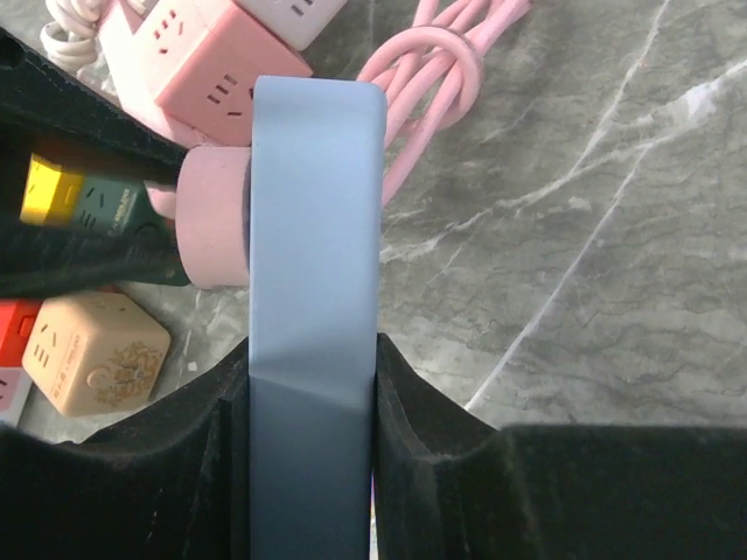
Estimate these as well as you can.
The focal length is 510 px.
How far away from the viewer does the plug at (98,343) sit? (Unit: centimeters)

27.9

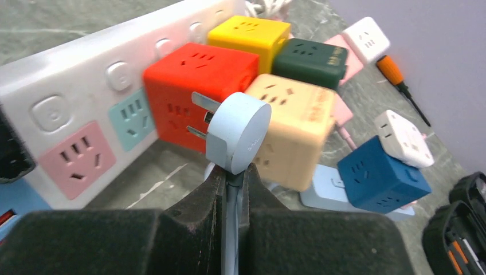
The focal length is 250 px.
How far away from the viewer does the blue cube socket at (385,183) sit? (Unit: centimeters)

23.5

